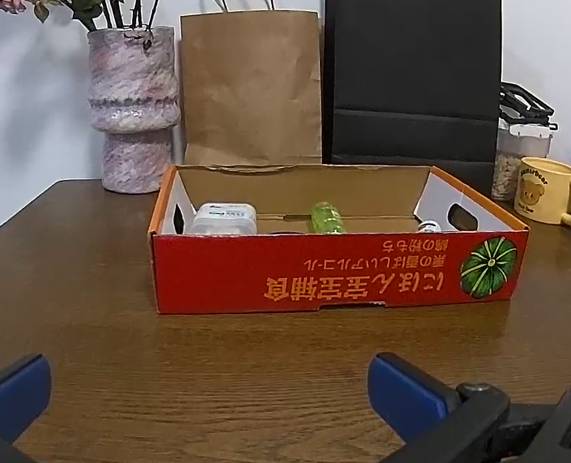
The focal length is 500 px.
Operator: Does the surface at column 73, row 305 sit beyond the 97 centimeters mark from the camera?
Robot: no
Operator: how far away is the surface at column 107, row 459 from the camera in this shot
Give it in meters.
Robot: Roughly 0.245 meters from the viewpoint.
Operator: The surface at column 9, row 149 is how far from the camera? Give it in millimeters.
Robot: 779 millimeters from the camera.
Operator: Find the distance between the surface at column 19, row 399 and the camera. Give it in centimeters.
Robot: It's about 10.8 centimeters away.
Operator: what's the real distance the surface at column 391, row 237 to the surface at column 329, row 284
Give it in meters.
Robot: approx 0.063 meters
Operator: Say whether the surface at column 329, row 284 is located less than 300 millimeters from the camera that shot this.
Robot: no
